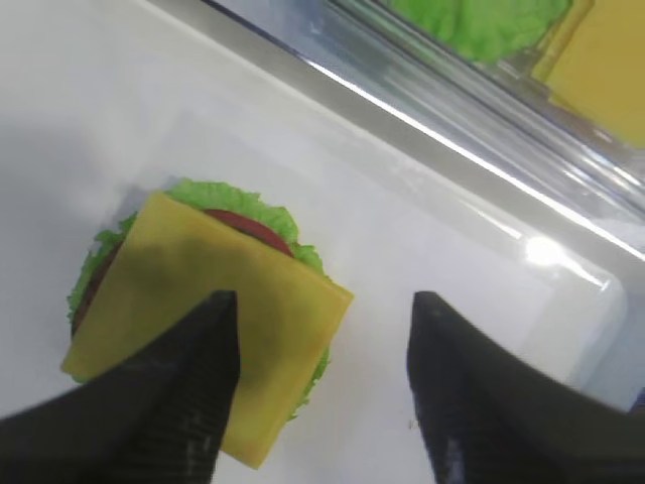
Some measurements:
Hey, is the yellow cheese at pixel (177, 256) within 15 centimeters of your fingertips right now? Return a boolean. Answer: True
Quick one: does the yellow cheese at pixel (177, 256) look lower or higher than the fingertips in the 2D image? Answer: Higher
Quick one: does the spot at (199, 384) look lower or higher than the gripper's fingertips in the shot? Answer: Lower
